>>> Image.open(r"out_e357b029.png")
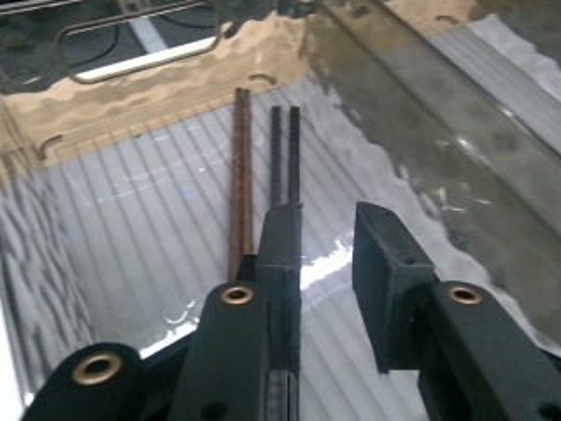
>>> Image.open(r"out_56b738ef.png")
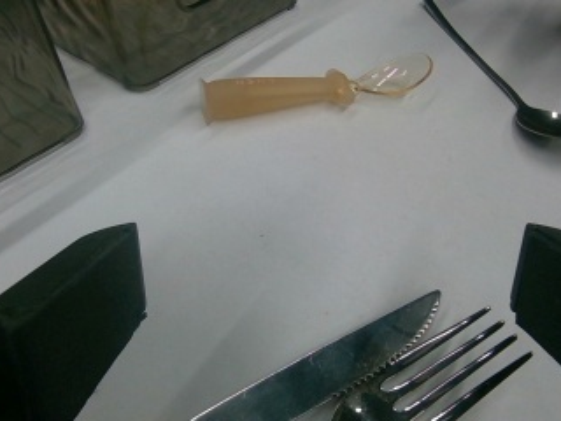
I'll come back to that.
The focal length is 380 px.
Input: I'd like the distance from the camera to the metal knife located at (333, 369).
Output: Approx. 12.0 cm.
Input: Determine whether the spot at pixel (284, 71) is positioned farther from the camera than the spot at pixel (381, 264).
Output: Yes.
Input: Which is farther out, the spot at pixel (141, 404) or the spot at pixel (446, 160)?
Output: The spot at pixel (446, 160).
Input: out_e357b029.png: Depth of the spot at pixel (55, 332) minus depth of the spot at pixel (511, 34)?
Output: Approx. -18.4 cm.
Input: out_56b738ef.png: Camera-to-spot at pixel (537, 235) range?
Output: Approx. 7.6 cm.
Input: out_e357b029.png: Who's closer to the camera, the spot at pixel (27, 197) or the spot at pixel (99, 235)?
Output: The spot at pixel (27, 197).
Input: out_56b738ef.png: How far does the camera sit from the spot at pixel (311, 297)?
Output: Approx. 13.8 cm.
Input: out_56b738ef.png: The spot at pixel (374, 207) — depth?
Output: Approx. 16.6 cm.
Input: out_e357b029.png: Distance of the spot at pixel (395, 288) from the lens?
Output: Approx. 7.7 cm.
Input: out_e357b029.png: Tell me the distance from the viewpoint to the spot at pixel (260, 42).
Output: Approx. 23.5 cm.
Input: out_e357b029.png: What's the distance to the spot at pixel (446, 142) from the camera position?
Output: Approx. 14.7 cm.
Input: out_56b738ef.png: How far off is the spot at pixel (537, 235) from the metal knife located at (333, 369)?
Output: Approx. 7.3 cm.
